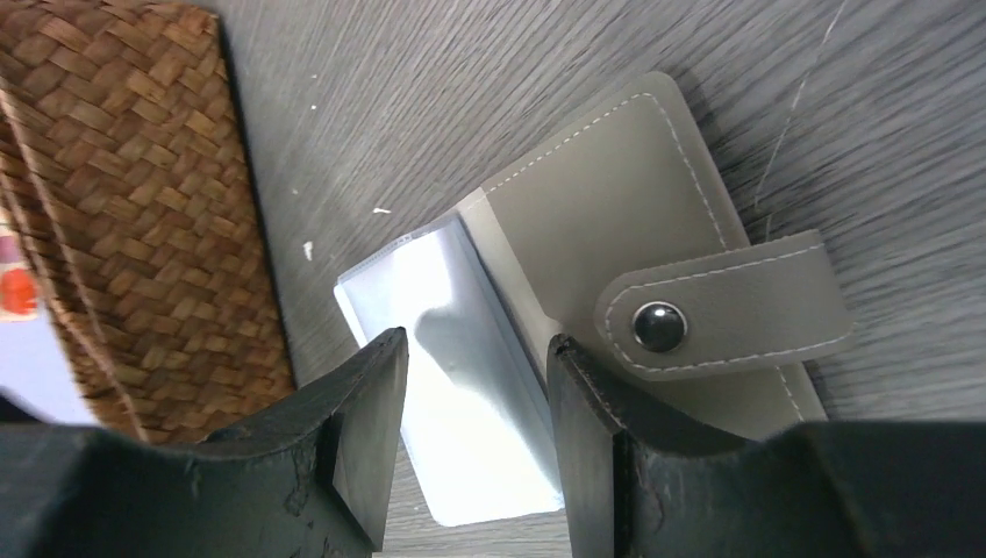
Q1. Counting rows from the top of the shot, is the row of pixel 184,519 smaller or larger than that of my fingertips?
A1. The row number is larger for pixel 184,519.

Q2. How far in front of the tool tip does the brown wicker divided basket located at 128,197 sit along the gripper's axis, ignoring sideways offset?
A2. Estimated 7.7 centimeters.

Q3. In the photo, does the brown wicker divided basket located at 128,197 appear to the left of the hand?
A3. yes

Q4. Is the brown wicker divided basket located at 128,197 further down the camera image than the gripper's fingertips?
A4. No.

